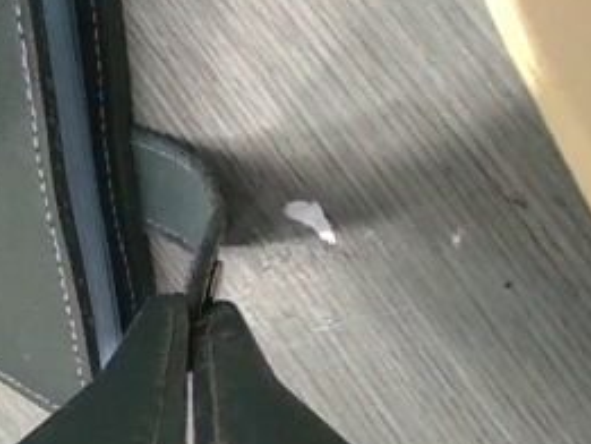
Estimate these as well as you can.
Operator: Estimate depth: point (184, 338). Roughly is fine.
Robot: Roughly 12 centimetres.
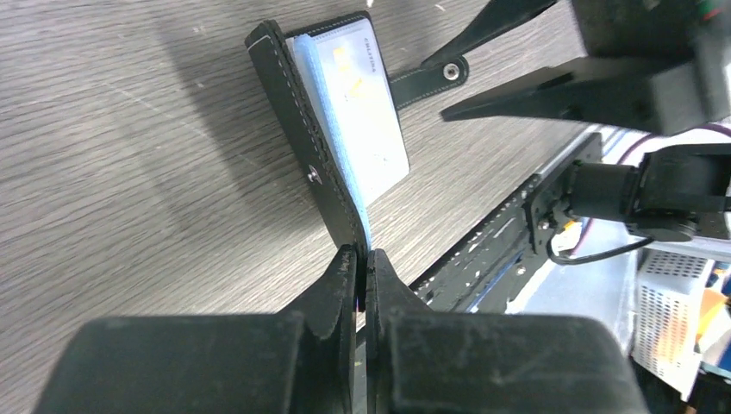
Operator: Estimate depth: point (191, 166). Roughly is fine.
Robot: Roughly 17 centimetres.
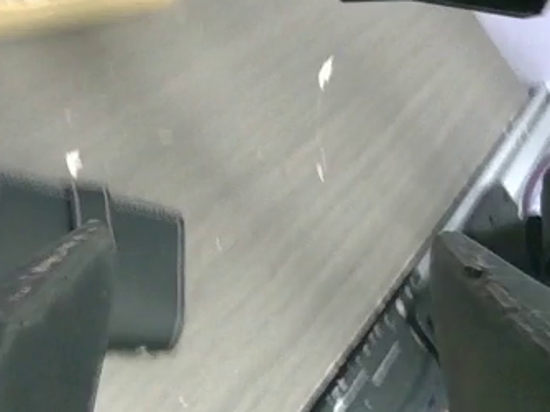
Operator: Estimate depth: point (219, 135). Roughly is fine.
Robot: Roughly 45 centimetres.
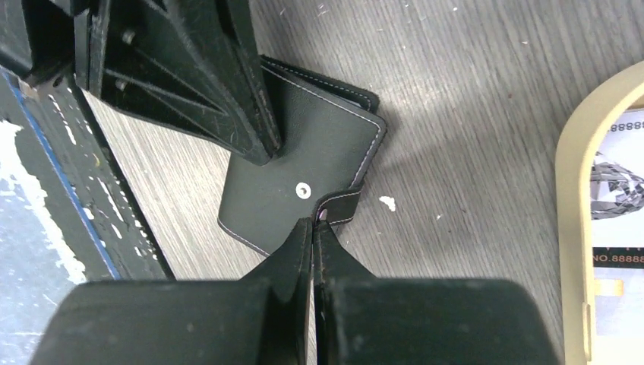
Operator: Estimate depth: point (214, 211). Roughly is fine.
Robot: Roughly 23 centimetres.
